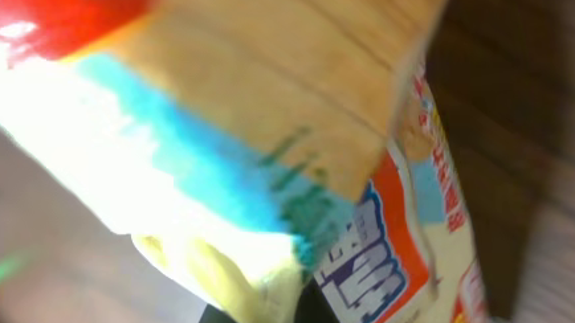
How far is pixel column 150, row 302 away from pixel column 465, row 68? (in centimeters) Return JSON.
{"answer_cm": 24.1}
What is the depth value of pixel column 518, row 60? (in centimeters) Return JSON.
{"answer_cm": 14.3}
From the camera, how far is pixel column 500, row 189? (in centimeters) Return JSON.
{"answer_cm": 16.2}
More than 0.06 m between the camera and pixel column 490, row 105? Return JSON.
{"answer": true}
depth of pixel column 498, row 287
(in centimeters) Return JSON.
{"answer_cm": 17.8}
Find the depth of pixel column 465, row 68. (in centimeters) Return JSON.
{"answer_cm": 15.0}
